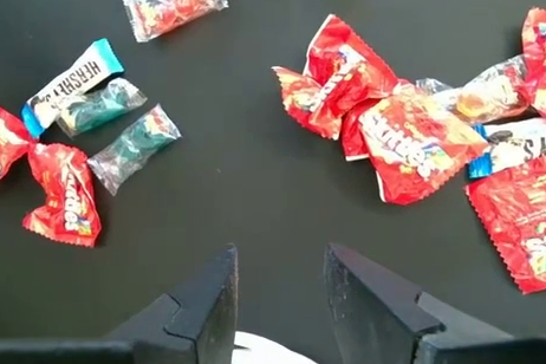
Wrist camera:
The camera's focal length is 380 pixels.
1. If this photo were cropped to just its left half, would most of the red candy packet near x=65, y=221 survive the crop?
yes
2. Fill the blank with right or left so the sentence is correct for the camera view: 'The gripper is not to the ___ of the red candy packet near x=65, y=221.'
left
